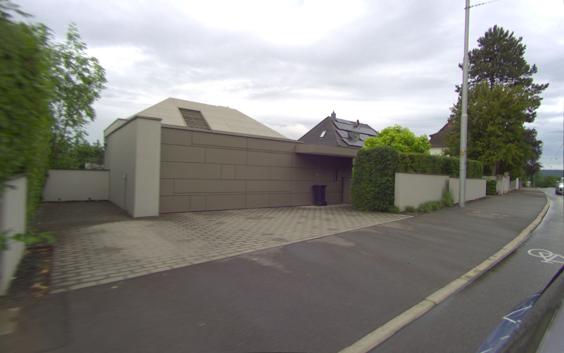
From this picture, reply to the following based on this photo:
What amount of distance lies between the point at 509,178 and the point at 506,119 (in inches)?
213

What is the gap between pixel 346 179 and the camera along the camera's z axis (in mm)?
14096

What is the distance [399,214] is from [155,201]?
759 centimetres

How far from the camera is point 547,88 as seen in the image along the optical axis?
29.3 meters

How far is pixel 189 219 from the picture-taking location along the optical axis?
8002 millimetres

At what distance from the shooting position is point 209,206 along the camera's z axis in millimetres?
10196

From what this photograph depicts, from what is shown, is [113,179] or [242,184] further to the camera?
[113,179]

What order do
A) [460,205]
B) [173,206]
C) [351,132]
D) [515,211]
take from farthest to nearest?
[351,132] → [460,205] → [515,211] → [173,206]

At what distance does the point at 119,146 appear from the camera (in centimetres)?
1093

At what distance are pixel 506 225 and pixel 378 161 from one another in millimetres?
4119

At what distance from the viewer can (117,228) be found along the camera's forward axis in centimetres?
673

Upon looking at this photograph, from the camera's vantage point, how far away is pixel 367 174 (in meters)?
10.9

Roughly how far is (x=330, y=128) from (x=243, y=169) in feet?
98.3

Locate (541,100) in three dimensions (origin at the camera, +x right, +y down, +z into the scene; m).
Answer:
(22.36, -5.91, 24.75)

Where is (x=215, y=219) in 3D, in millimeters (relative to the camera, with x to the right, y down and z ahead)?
(-1770, 1239, 8195)

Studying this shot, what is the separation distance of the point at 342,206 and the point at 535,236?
5.99 metres

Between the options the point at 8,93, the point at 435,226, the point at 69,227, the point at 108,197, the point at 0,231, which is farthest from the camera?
the point at 108,197

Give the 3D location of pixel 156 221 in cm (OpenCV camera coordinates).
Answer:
(-324, 122, 775)

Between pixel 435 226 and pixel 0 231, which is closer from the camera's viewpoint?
pixel 0 231

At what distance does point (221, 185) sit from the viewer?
1043cm

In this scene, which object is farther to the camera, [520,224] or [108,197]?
[108,197]

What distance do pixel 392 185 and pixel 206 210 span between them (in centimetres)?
662

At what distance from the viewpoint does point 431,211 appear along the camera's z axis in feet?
33.2
